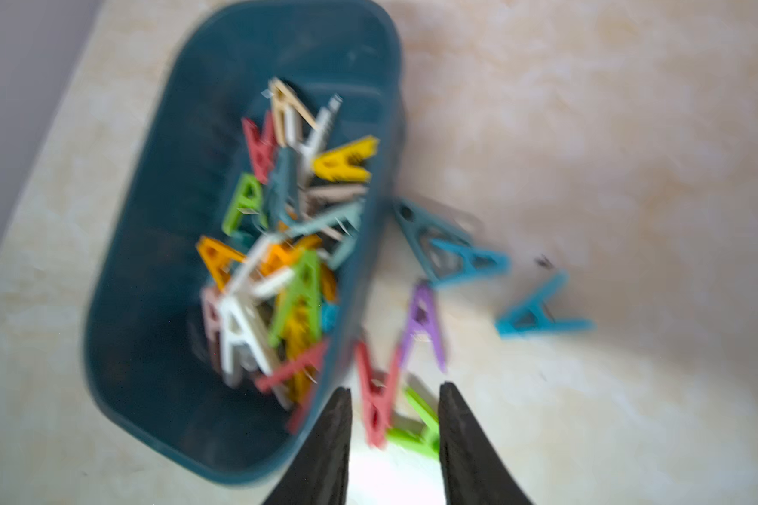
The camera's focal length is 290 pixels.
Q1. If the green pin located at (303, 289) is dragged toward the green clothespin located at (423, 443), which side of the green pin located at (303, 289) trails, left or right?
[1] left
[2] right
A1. [1]

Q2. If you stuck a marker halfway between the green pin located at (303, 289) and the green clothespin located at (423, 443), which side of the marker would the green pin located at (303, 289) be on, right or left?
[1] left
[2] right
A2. [1]

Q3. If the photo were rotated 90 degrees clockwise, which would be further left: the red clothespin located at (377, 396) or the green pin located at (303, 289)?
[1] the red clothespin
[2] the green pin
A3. [1]

